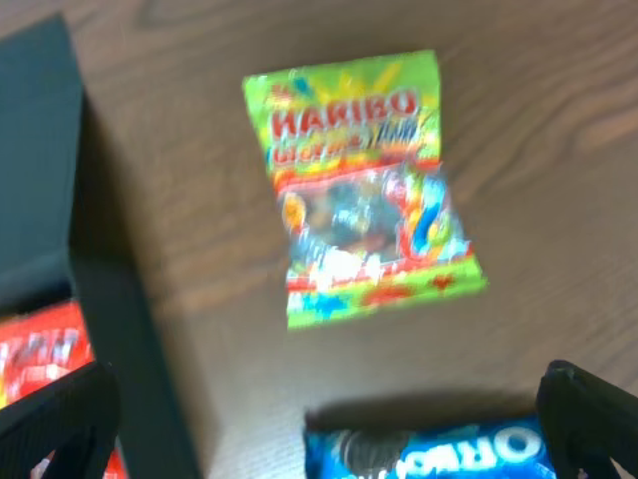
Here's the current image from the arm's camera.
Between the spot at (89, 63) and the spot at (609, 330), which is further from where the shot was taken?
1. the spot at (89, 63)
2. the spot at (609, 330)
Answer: 1
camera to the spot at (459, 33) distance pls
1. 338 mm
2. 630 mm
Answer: 1
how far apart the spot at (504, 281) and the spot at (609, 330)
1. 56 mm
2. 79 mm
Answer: 2
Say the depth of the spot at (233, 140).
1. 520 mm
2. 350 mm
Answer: 2
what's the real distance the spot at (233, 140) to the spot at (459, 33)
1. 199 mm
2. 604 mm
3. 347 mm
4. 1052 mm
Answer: 1
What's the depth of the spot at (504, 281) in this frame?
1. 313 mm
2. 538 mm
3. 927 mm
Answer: 1
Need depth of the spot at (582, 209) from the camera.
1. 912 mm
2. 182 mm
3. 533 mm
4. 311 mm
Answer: 4
